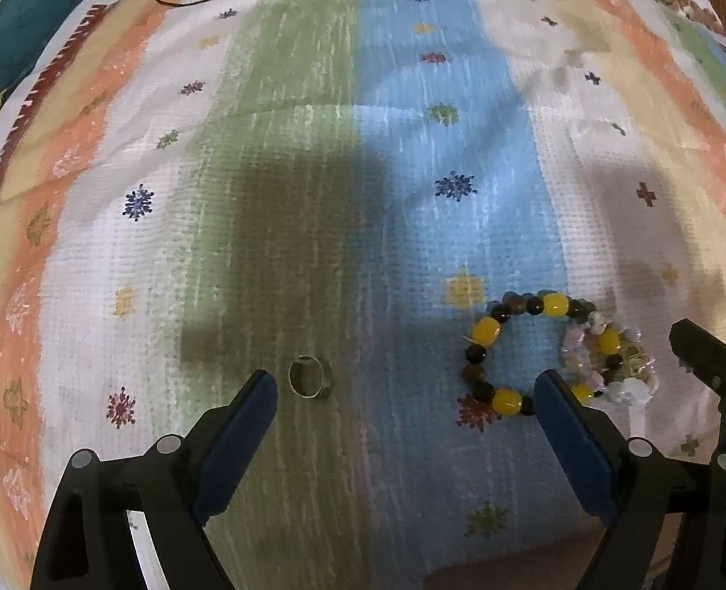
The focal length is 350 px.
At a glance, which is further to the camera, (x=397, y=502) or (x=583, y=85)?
(x=583, y=85)

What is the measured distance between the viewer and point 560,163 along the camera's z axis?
0.182 m

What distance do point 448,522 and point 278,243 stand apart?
0.159 metres

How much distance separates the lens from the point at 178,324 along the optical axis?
0.160m

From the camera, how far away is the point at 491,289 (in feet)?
0.543

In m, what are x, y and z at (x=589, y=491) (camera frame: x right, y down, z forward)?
(0.055, 0.051, 0.064)

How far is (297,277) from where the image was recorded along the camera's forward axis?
6.64 inches

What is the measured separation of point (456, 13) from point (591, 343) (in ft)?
0.970

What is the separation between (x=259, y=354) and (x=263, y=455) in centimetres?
4.7

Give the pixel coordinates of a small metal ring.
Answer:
[310, 376]

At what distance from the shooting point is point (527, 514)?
133 mm

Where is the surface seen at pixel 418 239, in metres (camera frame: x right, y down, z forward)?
(0.028, -0.028, 0.173)

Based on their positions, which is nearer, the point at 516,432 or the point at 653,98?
the point at 516,432

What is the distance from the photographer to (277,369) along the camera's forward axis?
6.13 inches

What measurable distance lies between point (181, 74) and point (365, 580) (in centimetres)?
36.1

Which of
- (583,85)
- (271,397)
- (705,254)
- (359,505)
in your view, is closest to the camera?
(271,397)

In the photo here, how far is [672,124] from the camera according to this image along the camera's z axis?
7.61 inches

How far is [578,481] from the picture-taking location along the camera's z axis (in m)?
0.071

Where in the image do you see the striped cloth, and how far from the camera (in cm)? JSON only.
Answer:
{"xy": [113, 248], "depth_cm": 17.2}
